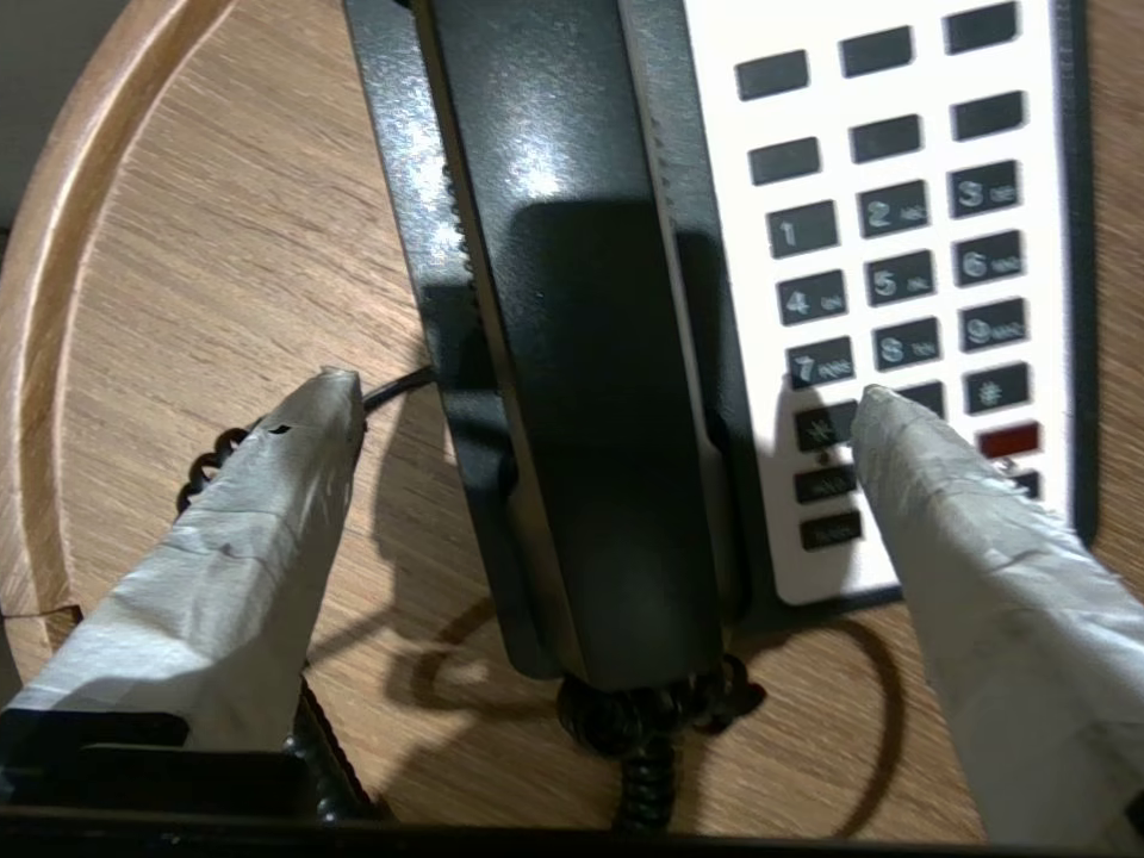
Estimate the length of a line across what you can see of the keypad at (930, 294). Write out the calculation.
Actual span ≈ 7.7 cm
Edge pixels: (729, 304), (1071, 288)
Apparent span = √((1071 − 729)² + (304 − 288)²) = 342 px
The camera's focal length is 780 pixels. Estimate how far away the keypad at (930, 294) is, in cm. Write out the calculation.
Distance from the camera = focal length × actual span ÷ apparent span = 780 × 7.7 ÷ 342 = 17.6 cm
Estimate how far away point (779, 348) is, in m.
0.179
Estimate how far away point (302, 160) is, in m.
0.218
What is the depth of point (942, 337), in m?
0.178
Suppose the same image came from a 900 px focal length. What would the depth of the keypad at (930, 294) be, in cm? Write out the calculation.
Distance from the camera = focal length × actual span ÷ apparent span = 900 × 7.7 ÷ 342 = 20.3 cm
